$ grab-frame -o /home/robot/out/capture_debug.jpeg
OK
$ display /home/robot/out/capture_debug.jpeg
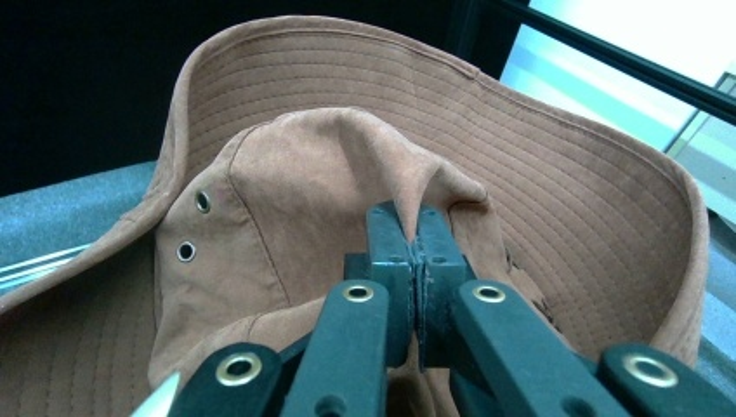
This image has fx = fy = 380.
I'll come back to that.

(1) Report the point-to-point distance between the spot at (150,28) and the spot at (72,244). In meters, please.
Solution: 0.732
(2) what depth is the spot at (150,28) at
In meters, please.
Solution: 1.018
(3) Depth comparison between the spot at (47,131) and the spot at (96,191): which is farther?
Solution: spot at (96,191)
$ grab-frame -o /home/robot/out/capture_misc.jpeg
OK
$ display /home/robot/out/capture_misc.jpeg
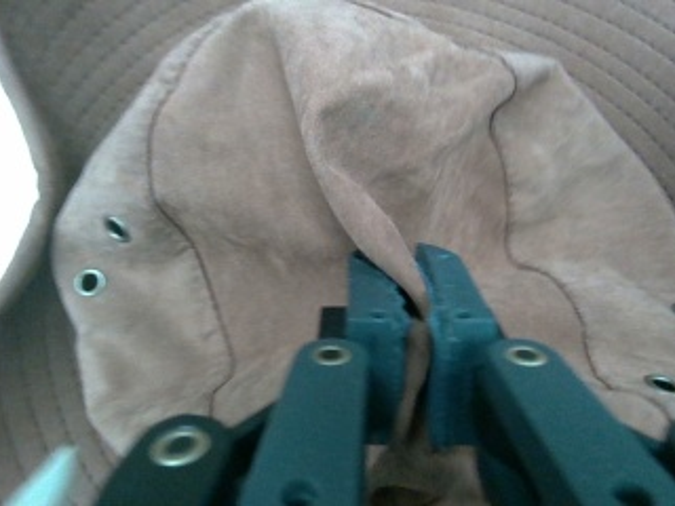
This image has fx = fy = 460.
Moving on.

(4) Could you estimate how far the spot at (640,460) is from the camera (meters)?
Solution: 0.048
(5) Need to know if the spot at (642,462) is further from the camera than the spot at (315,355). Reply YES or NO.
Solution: NO
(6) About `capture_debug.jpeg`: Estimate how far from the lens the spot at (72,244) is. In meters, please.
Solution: 1.211
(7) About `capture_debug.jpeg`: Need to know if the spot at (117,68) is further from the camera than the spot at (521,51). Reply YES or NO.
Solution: NO
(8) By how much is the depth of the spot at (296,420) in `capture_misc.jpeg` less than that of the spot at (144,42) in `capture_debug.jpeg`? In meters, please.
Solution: 0.976
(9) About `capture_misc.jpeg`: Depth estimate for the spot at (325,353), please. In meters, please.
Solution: 0.072
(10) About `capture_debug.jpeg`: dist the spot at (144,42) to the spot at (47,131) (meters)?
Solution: 0.390
